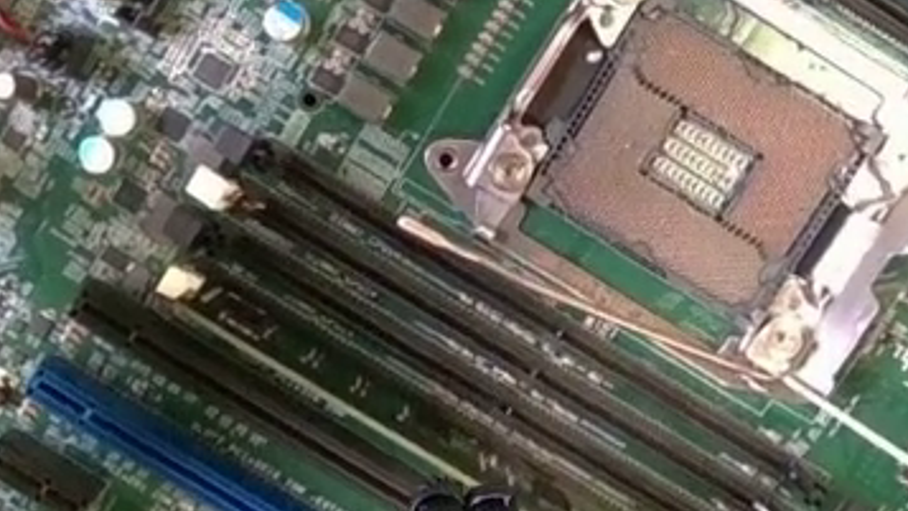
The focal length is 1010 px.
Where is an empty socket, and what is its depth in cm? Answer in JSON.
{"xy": [700, 169], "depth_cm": 21.6}
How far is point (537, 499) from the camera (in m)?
0.207
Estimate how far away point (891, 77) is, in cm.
21.3
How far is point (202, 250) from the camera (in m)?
0.210
